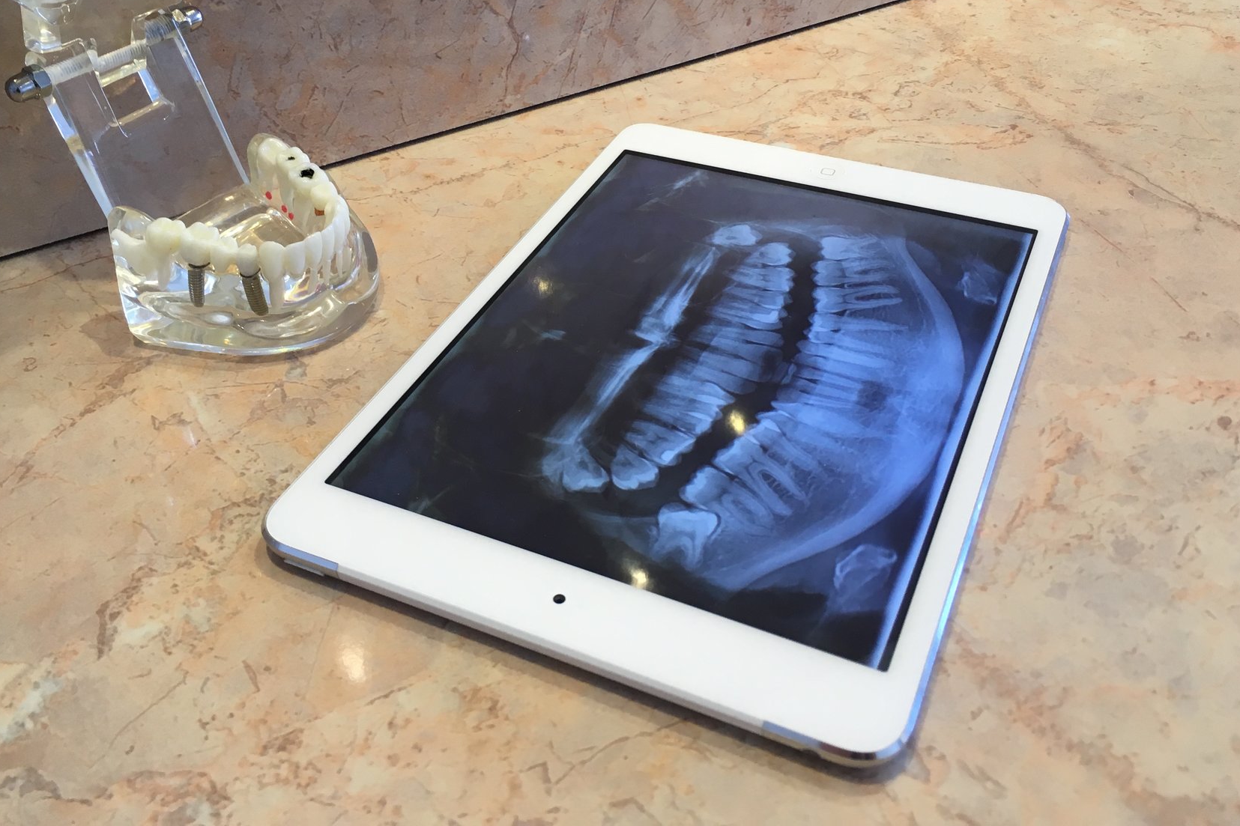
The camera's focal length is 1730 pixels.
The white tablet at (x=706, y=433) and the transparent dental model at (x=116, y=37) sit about eighteen centimetres from each other.
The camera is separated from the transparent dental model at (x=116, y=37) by forty-three centimetres.
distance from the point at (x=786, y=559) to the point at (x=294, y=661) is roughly ten centimetres
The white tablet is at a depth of thirty-nine centimetres.
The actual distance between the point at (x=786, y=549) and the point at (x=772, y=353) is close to six centimetres.
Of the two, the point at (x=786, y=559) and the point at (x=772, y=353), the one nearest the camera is the point at (x=786, y=559).
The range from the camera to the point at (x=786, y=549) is thirty-six centimetres.
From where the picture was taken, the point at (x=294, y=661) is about thirty-five centimetres away.
